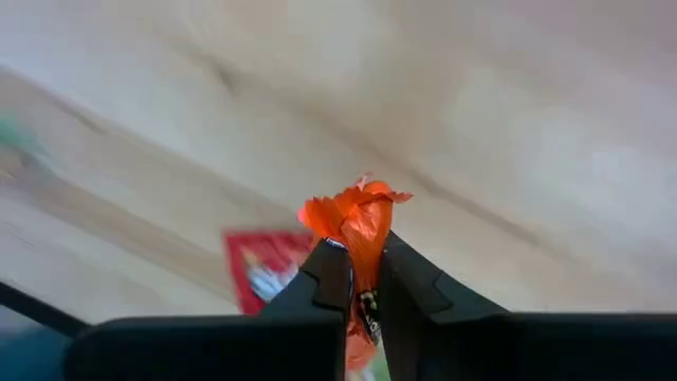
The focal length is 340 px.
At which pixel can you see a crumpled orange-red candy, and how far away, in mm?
[354,227], 93 mm

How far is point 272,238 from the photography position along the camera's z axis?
6.44 inches

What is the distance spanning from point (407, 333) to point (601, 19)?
11.8cm

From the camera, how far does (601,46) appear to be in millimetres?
114

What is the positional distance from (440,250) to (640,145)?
82mm

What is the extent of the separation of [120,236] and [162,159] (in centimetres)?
5.7

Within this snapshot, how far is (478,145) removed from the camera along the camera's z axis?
133 mm

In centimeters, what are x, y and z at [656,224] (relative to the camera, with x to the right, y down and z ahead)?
(12.5, 1.4, 13.3)

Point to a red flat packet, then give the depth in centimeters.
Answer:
[262, 269], 16.6 centimeters

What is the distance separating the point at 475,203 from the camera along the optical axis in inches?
5.60

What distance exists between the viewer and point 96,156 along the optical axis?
0.167 metres

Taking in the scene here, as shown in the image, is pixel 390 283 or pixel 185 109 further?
pixel 185 109

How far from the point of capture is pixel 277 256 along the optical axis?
0.535 ft

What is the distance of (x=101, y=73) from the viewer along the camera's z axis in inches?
5.89

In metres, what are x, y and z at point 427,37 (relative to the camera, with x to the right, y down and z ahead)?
(0.033, -0.054, 0.122)

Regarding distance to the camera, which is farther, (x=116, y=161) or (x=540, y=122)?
(x=116, y=161)

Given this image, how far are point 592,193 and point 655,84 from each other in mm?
42

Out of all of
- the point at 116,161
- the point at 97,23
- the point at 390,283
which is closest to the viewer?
the point at 390,283

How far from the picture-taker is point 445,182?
5.56 inches
